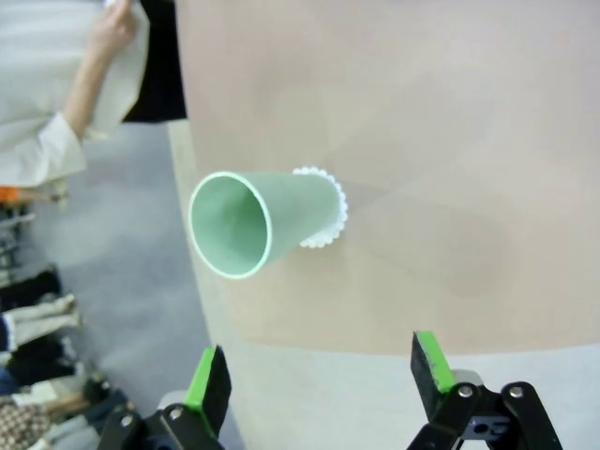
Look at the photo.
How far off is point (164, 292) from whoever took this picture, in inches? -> I'd say 78.2 inches.
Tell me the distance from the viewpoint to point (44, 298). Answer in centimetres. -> It's 265.9 centimetres away.
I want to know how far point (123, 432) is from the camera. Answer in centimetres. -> About 7.4 centimetres.
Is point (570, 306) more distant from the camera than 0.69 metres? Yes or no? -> No
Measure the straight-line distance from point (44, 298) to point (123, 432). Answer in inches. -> The distance is about 142.2 inches.
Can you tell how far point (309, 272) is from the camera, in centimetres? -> It's roughly 43.2 centimetres from the lens.
